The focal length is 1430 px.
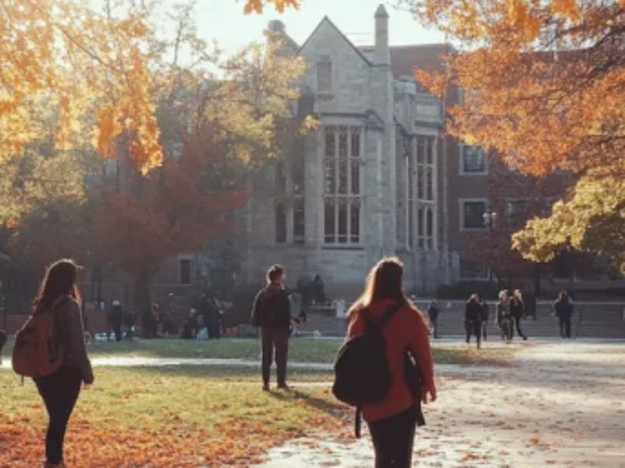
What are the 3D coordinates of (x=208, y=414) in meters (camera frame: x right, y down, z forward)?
(-1.21, 2.10, 16.63)

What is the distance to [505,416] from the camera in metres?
17.4

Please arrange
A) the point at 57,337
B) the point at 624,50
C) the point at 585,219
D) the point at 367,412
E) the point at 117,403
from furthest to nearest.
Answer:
the point at 585,219 → the point at 624,50 → the point at 117,403 → the point at 57,337 → the point at 367,412

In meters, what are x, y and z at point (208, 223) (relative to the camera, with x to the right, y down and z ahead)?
(-4.10, -0.43, 56.14)

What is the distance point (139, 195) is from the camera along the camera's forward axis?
56902mm

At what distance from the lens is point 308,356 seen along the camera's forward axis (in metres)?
33.6

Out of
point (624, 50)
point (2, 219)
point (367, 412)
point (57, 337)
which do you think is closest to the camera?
point (367, 412)

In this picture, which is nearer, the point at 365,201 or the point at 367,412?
the point at 367,412

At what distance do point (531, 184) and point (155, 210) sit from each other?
2892cm

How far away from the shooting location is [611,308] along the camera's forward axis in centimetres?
6364

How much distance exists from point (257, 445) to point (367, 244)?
58.3 meters

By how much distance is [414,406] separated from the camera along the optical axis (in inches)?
363

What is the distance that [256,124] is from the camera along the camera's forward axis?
5863cm

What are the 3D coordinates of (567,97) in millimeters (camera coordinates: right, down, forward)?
(4688, -2518, 26562)

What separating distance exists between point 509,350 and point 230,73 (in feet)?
70.8

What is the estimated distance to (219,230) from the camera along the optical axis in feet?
188

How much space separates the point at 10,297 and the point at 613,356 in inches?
1611

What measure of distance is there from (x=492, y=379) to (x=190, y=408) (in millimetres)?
9122

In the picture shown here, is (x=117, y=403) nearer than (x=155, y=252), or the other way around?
(x=117, y=403)

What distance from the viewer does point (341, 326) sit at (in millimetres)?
56831

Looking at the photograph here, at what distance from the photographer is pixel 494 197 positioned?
79.4 m

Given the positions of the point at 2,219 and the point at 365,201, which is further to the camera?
the point at 365,201

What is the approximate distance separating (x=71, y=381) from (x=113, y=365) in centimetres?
1909
